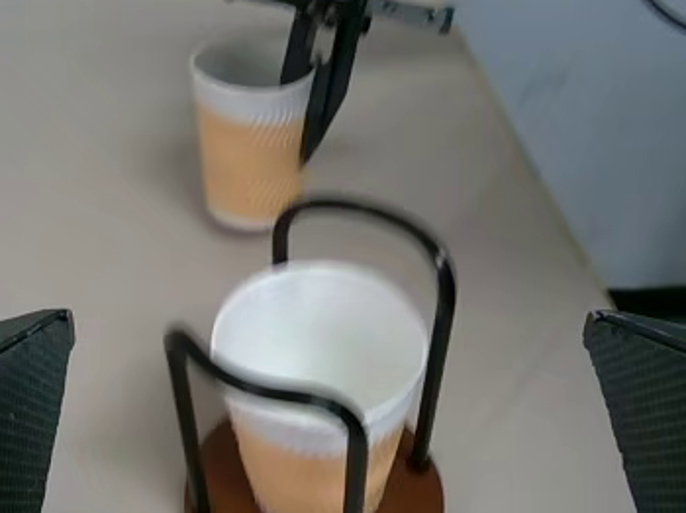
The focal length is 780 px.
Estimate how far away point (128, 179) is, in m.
0.479
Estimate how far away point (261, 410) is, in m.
0.232
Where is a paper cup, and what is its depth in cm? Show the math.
Pixel: (249, 114)
Opposite edges: (200, 139), (301, 128)
Apparent size = √((301 − 200)² + (139 − 128)²) = 102 px
Physical size ≈ 5.3 cm
Depth = focal length × physical size ÷ apparent size = 780 × 5.3 ÷ 102 = 40.5 cm
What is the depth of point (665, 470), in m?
0.085
